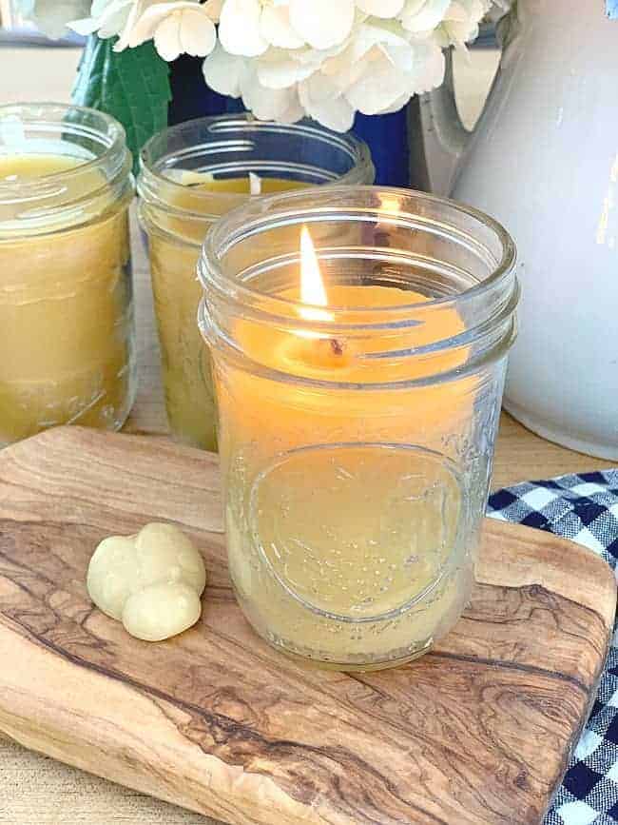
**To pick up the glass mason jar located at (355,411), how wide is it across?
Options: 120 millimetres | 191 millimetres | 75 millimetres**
75 millimetres

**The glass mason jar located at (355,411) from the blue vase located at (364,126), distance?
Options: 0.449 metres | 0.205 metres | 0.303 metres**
0.205 metres

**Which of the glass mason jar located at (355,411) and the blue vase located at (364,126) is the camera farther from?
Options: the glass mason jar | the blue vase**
the blue vase

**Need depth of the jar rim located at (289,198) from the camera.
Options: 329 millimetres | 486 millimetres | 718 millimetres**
486 millimetres

